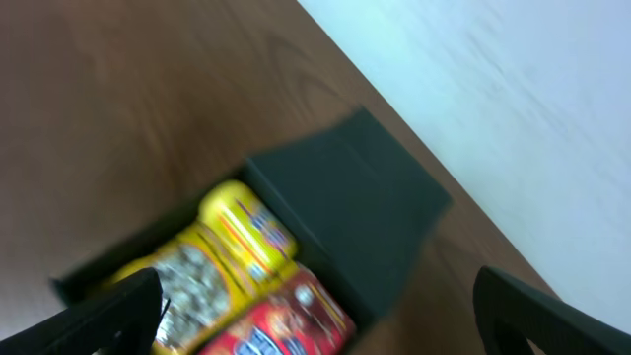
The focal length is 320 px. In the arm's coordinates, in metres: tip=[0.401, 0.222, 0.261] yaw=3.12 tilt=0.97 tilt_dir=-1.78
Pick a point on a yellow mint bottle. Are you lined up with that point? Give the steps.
Yellow mint bottle: pixel (259, 242)
Going straight down, the gripper lands at: (248, 333)
Offset right in the image ≈ 0.002 m
Offset up in the image ≈ 0.077 m
Image right, in the arm's axes = (cos(yaw), sin(yaw)) = (cos(3.12), sin(3.12)) = (-1.000, 0.022)
Image up, in the arm's axes = (-sin(yaw), cos(yaw)) = (-0.022, -1.000)
Move = offset right * image right + offset up * image up = 0.002 * (-1.000, 0.022) + 0.077 * (-0.022, -1.000) = (-0.004, -0.077) m
Target = tip + move = (0.401, 0.222) + (-0.004, -0.077) = (0.397, 0.145) m
Distance to move = sqrt((-0.004)^2 + (-0.077)^2) = 0.077 m
Lined up (within 0.02 m)? 0.077 >= 0.02, so no
